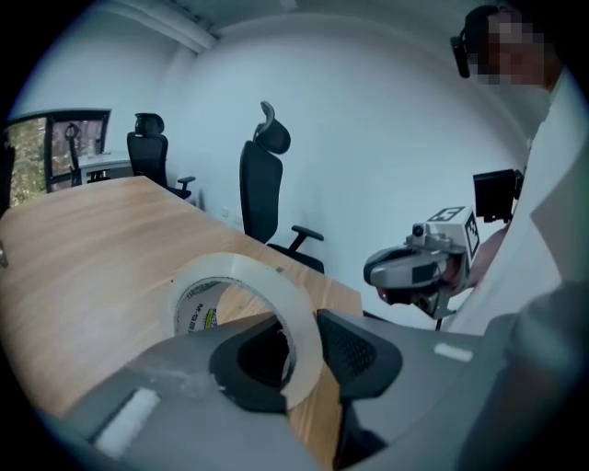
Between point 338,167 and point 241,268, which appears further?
point 338,167

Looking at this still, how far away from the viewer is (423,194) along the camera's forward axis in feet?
2.613

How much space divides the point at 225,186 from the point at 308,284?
1.312 meters

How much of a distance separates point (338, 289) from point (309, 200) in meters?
0.832

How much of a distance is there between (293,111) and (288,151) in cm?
32.2

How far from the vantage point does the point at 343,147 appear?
2.810 ft

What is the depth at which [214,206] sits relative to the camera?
1329mm

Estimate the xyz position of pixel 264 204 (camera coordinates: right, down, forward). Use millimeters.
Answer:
(-159, -164, 633)

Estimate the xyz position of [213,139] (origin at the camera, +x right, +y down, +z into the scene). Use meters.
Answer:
(-0.835, -0.985, 1.063)

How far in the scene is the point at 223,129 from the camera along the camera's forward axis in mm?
1006

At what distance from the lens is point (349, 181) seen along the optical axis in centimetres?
93.2

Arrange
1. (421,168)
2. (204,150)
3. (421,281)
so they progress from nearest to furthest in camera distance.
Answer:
1. (421,281)
2. (421,168)
3. (204,150)

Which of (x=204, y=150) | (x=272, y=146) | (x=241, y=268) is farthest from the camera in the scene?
(x=204, y=150)

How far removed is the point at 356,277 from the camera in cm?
116.0

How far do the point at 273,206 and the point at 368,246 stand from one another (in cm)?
79.3

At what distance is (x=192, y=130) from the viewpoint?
3.505 ft

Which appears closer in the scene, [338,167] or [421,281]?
[421,281]

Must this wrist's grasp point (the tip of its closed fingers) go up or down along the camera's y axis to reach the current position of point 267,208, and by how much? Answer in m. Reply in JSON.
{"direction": "up", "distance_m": 0.211}

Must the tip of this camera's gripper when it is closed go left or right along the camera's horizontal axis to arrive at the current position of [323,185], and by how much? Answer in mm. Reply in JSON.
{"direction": "right", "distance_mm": 181}

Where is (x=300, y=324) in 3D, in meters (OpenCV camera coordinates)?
(0.001, 0.049, 0.074)

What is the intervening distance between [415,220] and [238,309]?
4.031 ft

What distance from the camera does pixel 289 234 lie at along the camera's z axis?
120.4cm

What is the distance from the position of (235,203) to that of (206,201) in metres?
0.410

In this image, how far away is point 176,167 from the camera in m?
1.293

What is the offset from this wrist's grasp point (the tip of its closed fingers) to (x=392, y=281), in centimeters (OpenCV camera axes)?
(9.5, -0.8, 2.2)

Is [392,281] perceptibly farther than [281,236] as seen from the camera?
No

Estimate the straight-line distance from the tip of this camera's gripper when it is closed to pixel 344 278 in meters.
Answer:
1.198
